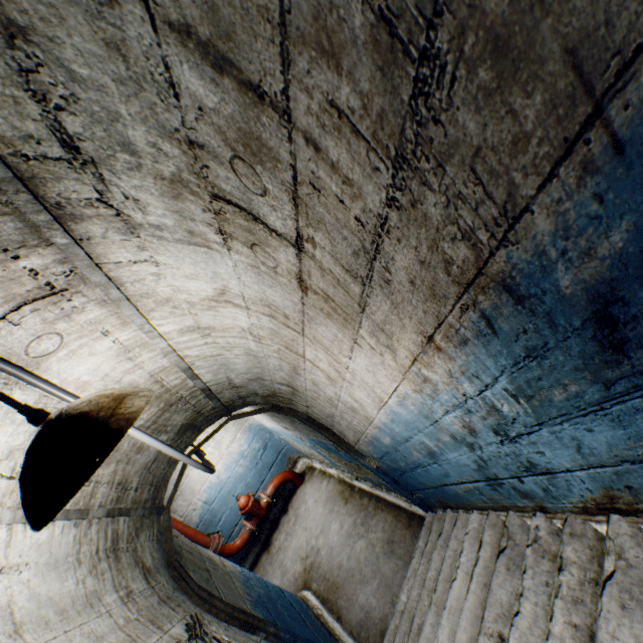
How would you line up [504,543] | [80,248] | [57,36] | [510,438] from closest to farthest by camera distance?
1. [57,36]
2. [80,248]
3. [510,438]
4. [504,543]

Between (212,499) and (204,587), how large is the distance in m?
3.40

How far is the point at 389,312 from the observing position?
1.17 meters

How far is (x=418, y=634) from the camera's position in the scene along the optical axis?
9.29 ft

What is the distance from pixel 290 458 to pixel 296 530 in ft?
4.35

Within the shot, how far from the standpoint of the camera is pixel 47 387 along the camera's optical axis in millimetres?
1136

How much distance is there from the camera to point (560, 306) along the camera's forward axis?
787mm

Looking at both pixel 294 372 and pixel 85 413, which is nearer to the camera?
pixel 85 413

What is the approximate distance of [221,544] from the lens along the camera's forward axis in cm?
539

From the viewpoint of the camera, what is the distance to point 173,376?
73.1 inches

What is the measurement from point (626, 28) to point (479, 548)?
3055mm

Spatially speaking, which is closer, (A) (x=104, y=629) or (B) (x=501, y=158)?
(B) (x=501, y=158)

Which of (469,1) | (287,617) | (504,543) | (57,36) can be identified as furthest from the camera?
(287,617)

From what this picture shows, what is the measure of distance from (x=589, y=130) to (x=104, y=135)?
3.33 feet

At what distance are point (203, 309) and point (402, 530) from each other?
13.7 feet

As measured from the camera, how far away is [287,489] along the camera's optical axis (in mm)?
6422

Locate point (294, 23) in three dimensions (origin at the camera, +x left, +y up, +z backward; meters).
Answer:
(0.05, 0.55, -0.59)

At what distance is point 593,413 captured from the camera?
1.03 m

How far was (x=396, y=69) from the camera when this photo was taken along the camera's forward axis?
0.58 m

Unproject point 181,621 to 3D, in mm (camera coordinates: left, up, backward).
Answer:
(937, -2004, -2148)

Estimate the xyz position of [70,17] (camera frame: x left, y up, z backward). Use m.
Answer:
(0.48, 0.58, -0.62)

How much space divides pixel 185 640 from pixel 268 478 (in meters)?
4.45

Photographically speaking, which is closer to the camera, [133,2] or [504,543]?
[133,2]
